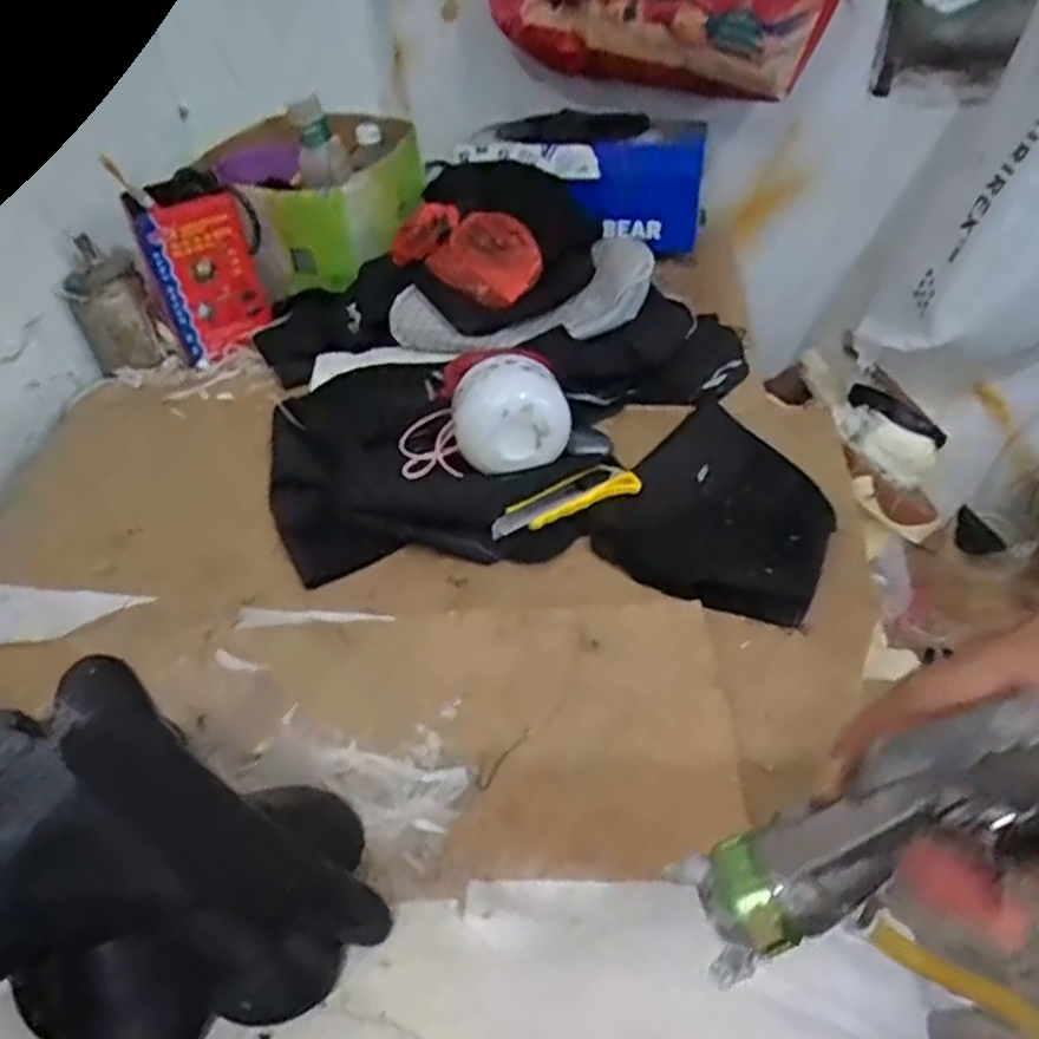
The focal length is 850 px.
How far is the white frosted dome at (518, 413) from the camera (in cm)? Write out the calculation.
Opposite edges: (511, 353), (511, 473)
True size ≈ 11.4 cm
Size in the image = 473 − 353 = 120 px
Depth = focal length × true size / size in the image = 850 × 11.4 / 120 = 80.8 cm
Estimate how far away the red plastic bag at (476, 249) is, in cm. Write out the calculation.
Opposite edges: (407, 219), (537, 281)
True size ≈ 17.0 cm
Size in the image = √((537 − 407)² + (281 − 219)²) = 144 px
Depth = focal length × true size / size in the image = 850 × 17.0 / 144 = 100.3 cm
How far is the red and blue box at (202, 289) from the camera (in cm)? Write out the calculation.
Opposite edges: (157, 205), (210, 363)
True size ≈ 20.0 cm
Size in the image = √((210 − 157)² + (363 − 205)²) = 167 px
Depth = focal length × true size / size in the image = 850 × 20.0 / 167 = 101.8 cm
